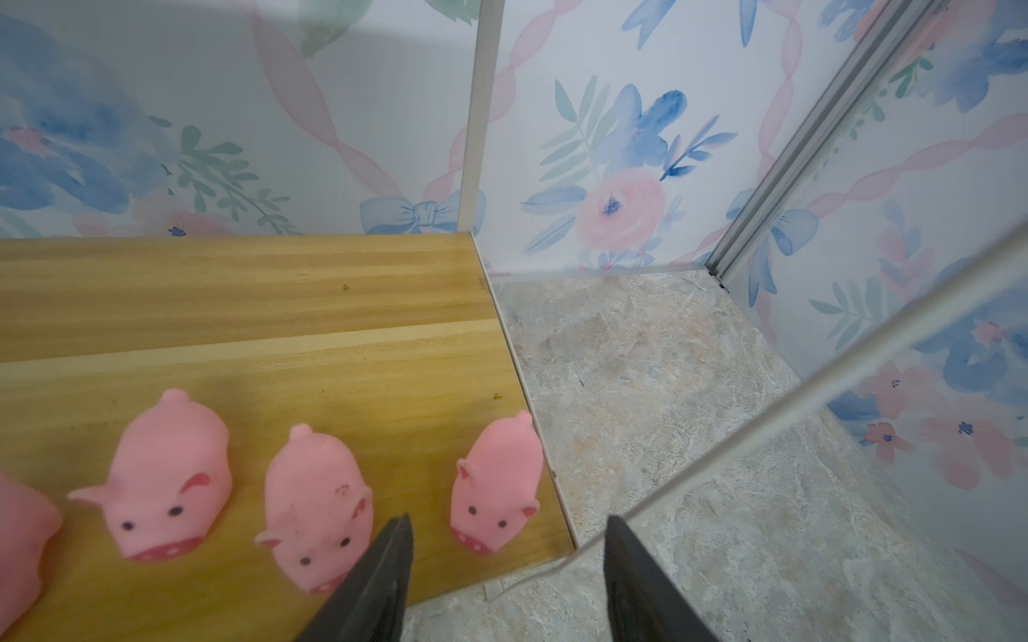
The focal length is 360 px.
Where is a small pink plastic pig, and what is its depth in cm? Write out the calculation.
Pixel: (162, 498)
Edges: (120, 442), (212, 522)
Size in pixels = sqrt((212 - 120)**2 + (522 - 442)**2) = 122 px
Physical size ~ 3.9 cm
Distance = focal length * physical size / size in pixels = 360 * 3.9 / 122 = 11.5 cm
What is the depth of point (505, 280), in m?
0.48
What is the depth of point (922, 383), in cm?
42.2
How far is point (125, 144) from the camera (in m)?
0.29
